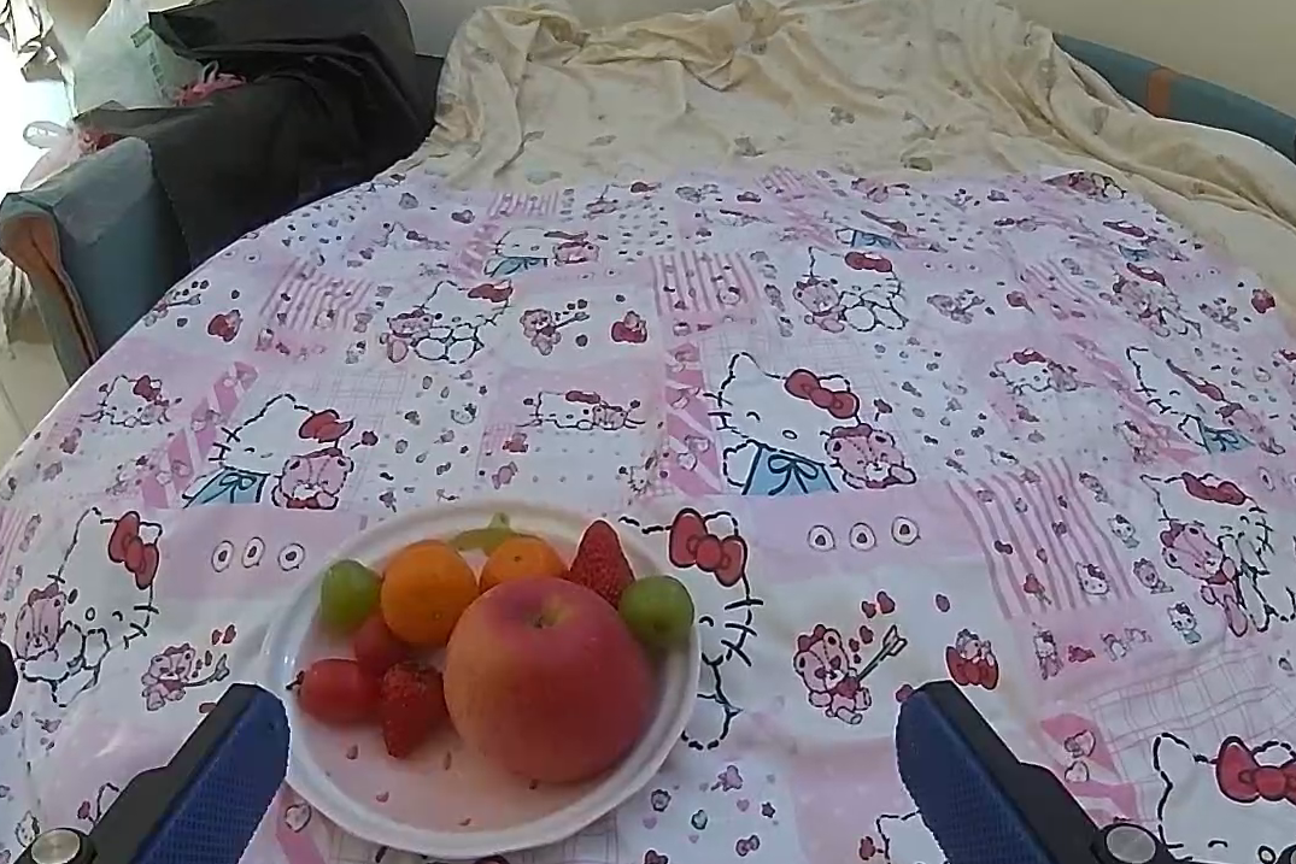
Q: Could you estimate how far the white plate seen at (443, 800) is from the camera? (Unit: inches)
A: 11.2 in
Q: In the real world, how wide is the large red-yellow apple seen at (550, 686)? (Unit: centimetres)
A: 8.4 cm
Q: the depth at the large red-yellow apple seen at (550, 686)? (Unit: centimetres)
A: 26.2 cm
